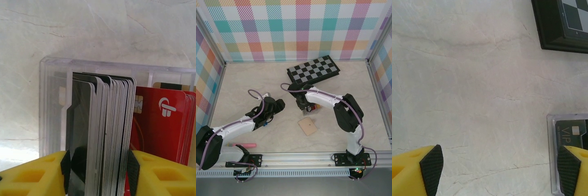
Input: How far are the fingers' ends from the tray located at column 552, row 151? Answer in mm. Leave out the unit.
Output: 175
